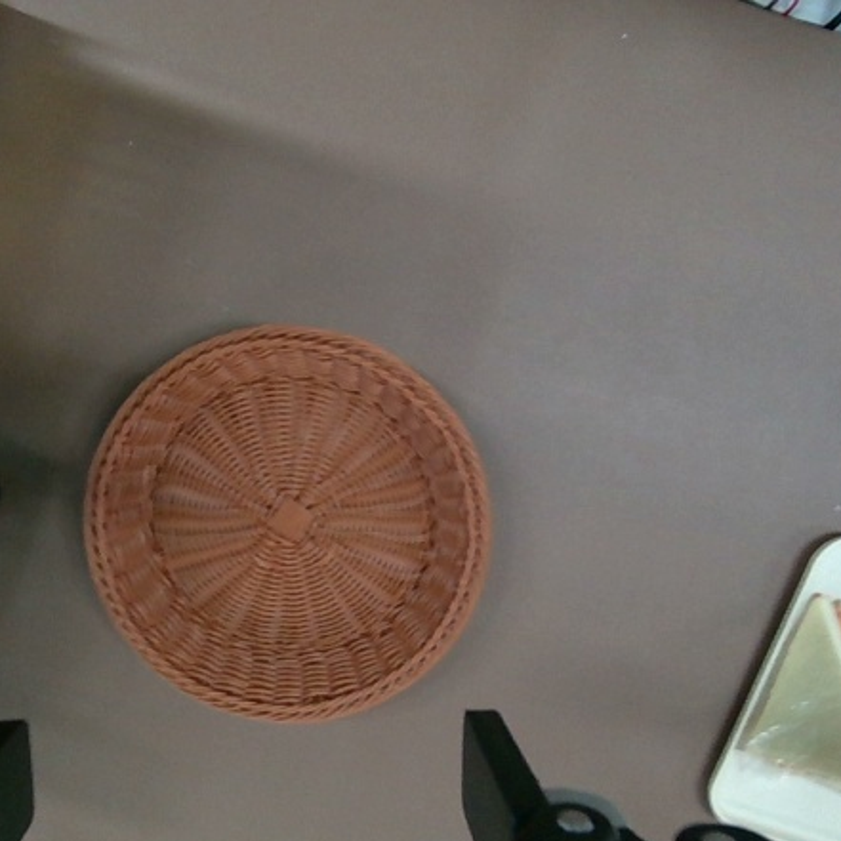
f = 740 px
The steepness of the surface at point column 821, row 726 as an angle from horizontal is 87 degrees.
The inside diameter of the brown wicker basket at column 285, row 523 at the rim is 10.7 inches.
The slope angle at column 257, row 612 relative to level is 2 degrees.
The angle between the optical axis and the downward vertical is 7 degrees.
